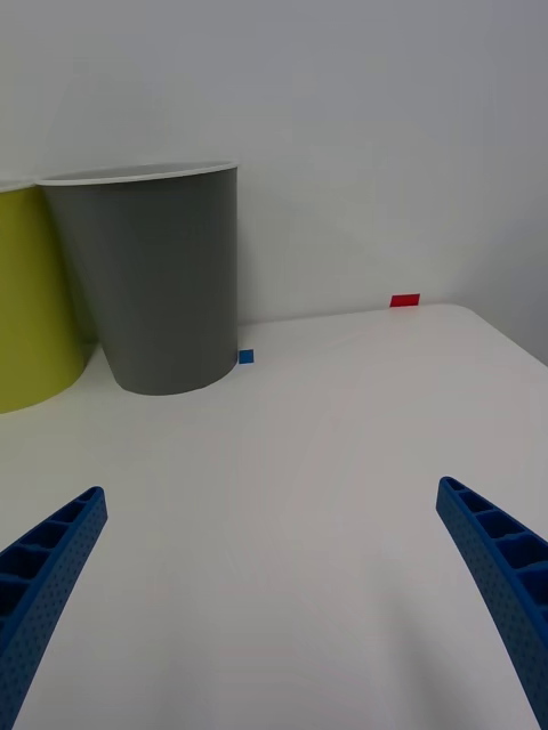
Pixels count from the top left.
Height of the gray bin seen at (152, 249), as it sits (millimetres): 228
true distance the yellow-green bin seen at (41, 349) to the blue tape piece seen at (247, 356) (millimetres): 238
